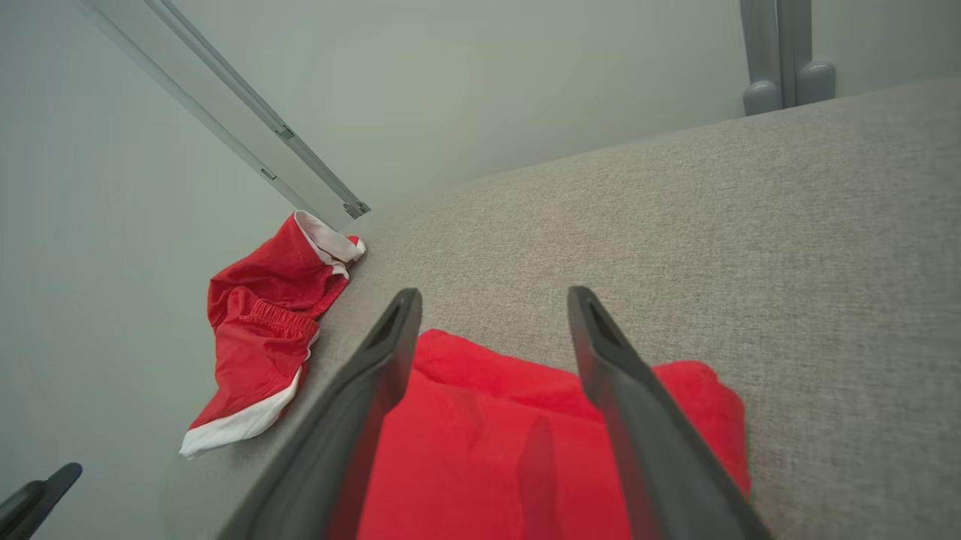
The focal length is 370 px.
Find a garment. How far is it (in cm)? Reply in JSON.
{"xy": [278, 287], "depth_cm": 38.4}
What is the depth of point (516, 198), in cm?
33.9
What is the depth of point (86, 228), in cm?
60.3
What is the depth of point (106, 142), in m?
0.616
